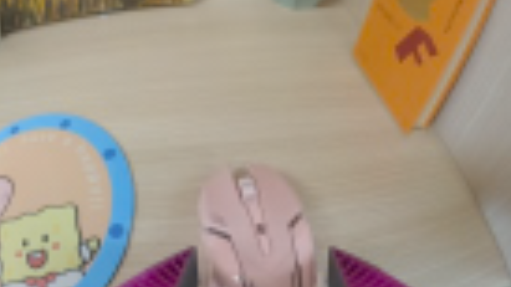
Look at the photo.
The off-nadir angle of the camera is 41°.
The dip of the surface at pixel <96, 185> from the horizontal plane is 0°.
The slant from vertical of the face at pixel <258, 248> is 86°.
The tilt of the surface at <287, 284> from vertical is 65°.
